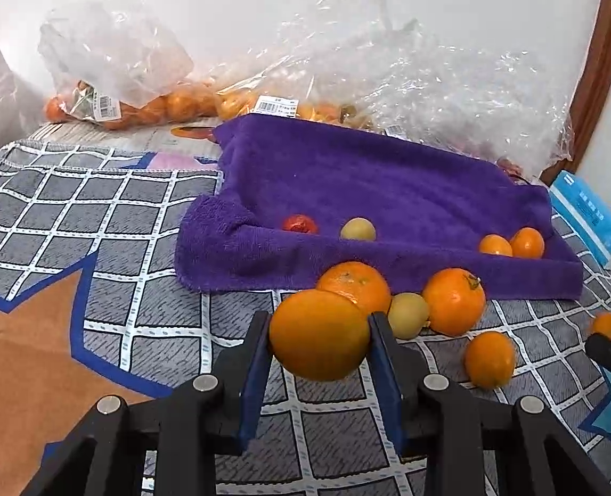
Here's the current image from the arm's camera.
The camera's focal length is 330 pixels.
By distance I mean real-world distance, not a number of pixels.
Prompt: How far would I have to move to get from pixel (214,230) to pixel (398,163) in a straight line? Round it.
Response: Approx. 11 in

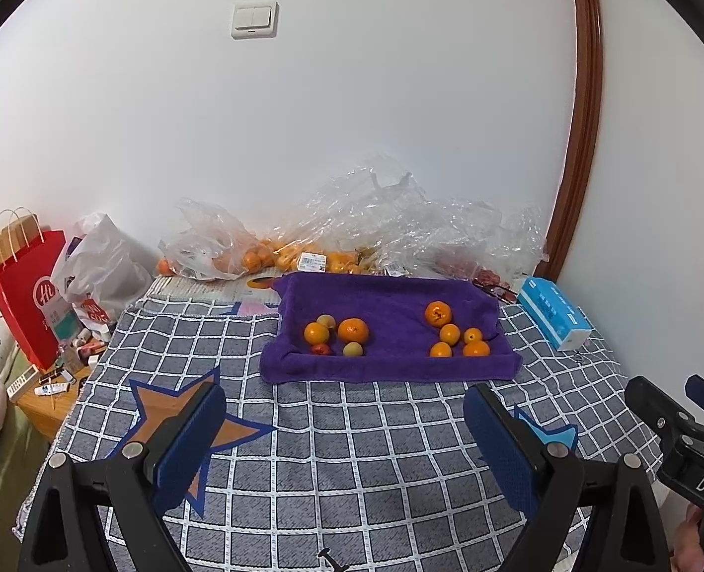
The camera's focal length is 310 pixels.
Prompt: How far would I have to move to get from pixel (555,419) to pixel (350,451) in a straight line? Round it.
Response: Approx. 11 in

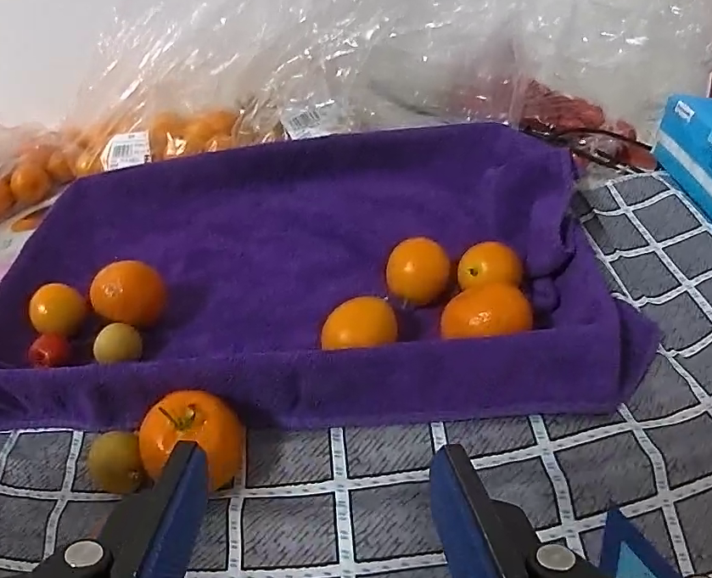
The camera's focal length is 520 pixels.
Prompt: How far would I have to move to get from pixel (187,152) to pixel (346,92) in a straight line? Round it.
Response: Approx. 5 in

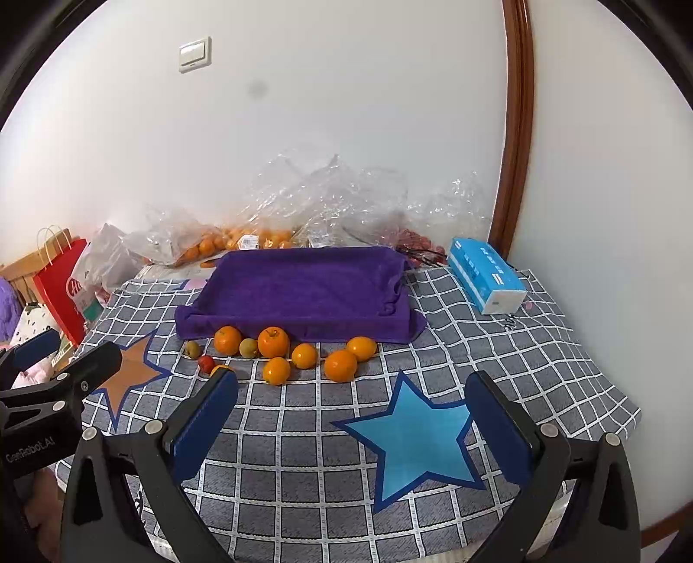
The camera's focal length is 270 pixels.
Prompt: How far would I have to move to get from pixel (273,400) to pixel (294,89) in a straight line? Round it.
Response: Approx. 24 in

